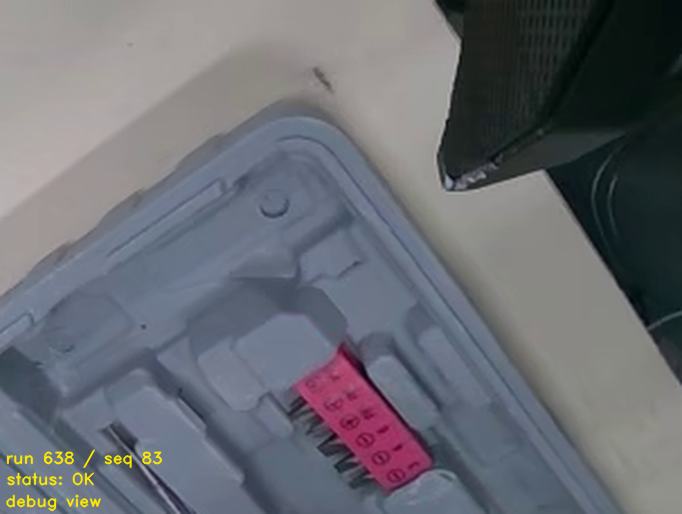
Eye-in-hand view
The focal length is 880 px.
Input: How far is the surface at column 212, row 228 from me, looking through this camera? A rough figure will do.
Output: Roughly 22 cm.
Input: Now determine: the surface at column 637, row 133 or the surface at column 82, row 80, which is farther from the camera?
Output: The surface at column 637, row 133.
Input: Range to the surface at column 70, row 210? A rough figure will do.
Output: Roughly 23 cm.
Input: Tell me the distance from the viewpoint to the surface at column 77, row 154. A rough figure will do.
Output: Roughly 22 cm.
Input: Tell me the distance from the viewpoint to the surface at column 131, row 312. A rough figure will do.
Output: Roughly 23 cm.
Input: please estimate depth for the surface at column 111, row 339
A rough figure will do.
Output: Roughly 23 cm.
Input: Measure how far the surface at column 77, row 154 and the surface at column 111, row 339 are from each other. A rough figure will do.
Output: Roughly 5 cm.
